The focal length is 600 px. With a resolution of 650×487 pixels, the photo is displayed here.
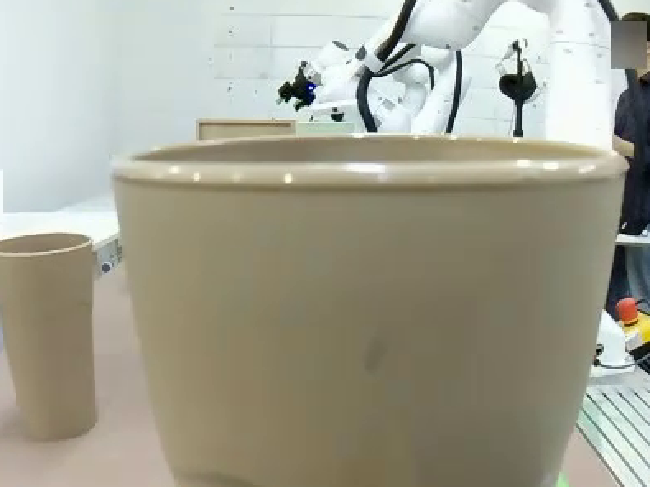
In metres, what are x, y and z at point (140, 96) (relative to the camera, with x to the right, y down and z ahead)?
(-1.117, -0.912, 3.463)

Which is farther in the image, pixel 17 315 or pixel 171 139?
pixel 171 139

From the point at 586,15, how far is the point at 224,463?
0.94 m

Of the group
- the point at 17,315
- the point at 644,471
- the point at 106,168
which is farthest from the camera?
the point at 106,168

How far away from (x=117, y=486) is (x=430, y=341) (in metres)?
0.40

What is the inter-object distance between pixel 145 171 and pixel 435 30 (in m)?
0.97

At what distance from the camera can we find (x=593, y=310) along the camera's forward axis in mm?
74

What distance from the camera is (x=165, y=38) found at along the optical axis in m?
3.41

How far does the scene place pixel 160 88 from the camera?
3472 mm

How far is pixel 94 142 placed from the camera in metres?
3.07

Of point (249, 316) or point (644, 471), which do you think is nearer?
point (249, 316)

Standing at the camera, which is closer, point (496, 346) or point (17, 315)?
point (496, 346)

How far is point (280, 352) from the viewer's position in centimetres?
6.4

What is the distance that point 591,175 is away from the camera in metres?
0.06

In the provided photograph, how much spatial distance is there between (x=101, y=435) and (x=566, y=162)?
1.565 feet

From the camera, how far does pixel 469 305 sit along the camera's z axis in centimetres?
6.2

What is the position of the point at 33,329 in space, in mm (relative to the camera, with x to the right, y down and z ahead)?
(-222, 63, 415)

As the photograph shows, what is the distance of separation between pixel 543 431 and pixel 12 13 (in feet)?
8.45

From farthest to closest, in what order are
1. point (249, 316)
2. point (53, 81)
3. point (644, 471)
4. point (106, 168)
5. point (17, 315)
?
1. point (106, 168)
2. point (53, 81)
3. point (644, 471)
4. point (17, 315)
5. point (249, 316)

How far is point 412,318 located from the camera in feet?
0.20

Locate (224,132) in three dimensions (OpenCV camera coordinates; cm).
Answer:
(-40.6, -45.6, 238.6)

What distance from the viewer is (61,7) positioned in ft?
8.29
